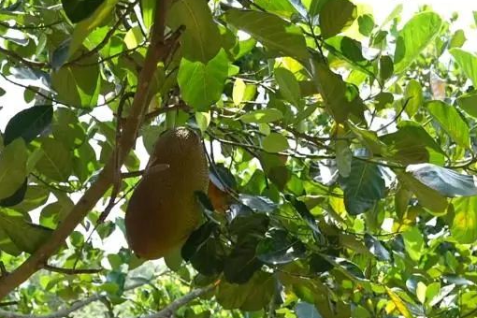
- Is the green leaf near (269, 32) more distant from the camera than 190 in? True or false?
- false
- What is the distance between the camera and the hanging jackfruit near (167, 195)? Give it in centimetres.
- The depth is 245.9 cm.
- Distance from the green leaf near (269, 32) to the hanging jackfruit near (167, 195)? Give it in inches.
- My estimate is 20.6 in.
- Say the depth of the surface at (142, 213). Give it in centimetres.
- Estimated at 247.1 cm.
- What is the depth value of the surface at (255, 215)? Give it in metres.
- About 2.388 m.
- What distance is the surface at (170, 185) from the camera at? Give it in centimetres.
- Maybe 245.1 cm.
